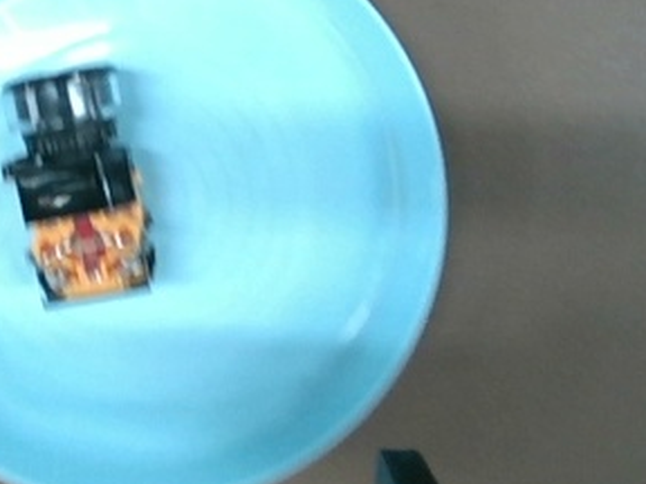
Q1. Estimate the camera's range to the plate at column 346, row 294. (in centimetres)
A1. 28.2

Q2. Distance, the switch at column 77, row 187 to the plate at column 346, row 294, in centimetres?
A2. 9.3

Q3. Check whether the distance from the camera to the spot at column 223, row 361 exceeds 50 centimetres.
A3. No.

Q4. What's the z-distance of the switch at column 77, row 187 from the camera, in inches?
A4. 9.4

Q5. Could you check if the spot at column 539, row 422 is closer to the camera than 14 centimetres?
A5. No.

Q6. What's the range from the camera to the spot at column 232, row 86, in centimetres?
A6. 26.8

